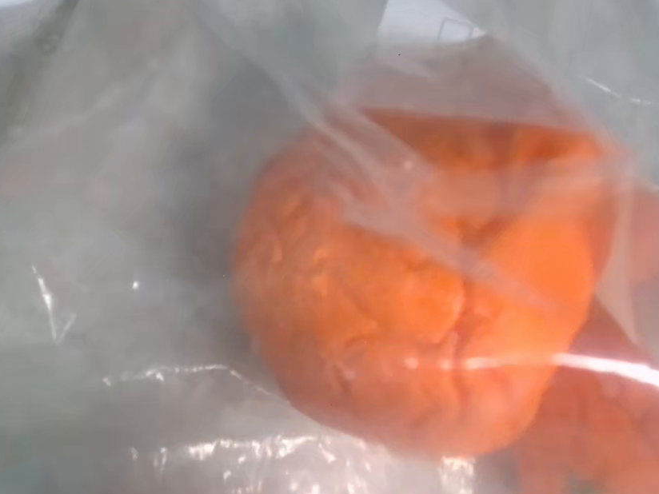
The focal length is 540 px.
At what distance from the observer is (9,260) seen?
109mm

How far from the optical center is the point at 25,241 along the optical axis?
0.366 ft

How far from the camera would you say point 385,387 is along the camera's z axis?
0.096m

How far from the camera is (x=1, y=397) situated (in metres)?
0.103

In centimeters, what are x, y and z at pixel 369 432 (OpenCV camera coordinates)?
(0.7, 3.4, 10.3)

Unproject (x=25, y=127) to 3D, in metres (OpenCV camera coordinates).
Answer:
(-0.068, -0.025, 0.116)

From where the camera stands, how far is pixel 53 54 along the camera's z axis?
122mm

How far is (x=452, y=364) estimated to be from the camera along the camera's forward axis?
0.095 m

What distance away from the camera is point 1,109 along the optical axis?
0.115 meters

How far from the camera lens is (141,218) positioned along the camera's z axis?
0.122 metres

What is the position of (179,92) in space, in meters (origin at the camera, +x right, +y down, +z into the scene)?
(-0.037, -0.034, 0.131)

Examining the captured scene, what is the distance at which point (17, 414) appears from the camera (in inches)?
4.09
